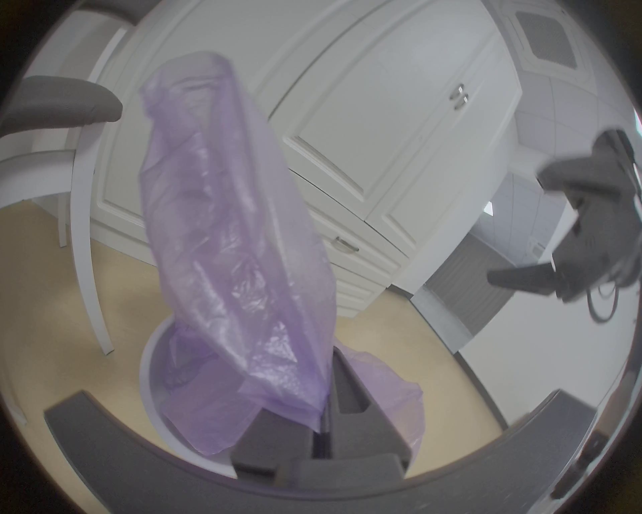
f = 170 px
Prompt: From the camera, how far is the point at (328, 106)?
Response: Roughly 330 millimetres from the viewpoint.

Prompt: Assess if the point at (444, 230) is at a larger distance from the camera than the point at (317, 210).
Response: yes

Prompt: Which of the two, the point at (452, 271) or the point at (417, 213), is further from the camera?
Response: The point at (452, 271), it's more distant.

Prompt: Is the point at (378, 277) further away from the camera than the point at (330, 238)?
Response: yes

